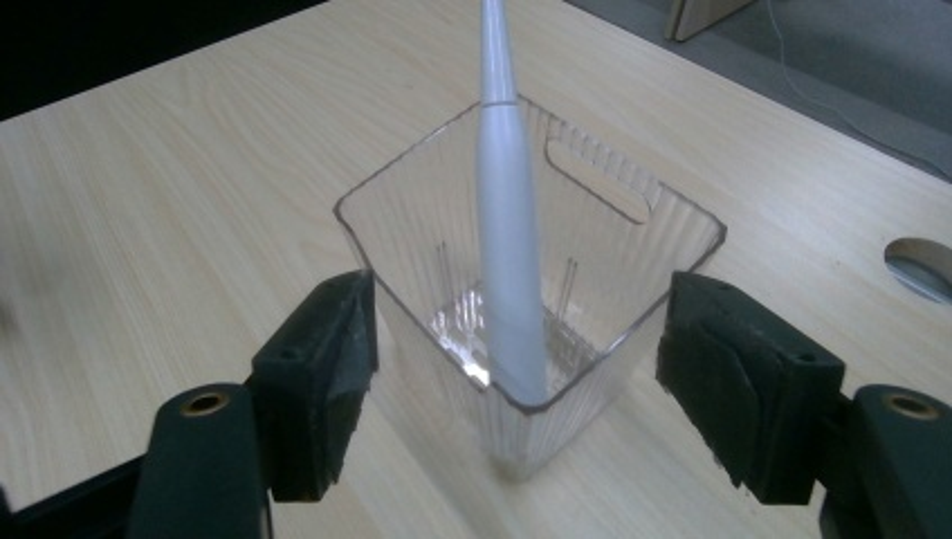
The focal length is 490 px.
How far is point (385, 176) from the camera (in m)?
0.190
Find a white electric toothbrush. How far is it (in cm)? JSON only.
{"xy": [504, 167], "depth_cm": 18.7}
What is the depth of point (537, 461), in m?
0.199
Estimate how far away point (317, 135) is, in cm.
37.5
